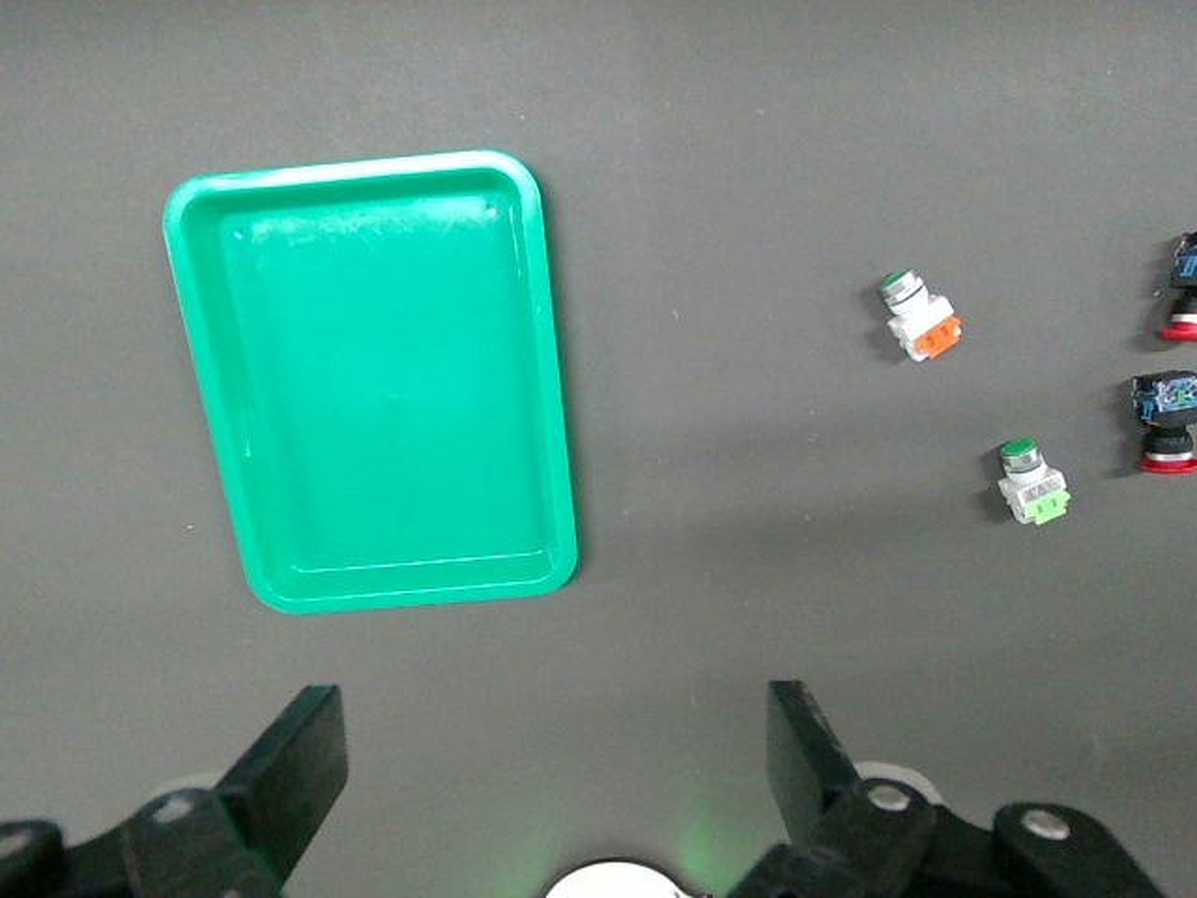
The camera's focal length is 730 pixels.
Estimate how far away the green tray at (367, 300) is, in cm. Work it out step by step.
True size ≈ 33.7 cm
Opposite edges: (348, 164), (392, 607)
Size in pixels = √((392 − 348)² + (607 − 164)²) = 445 px
Depth = focal length × true size / size in pixels = 730 × 33.7 / 445 = 55.3 cm
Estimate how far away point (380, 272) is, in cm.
53.7
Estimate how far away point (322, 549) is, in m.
0.598
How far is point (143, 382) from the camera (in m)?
0.559
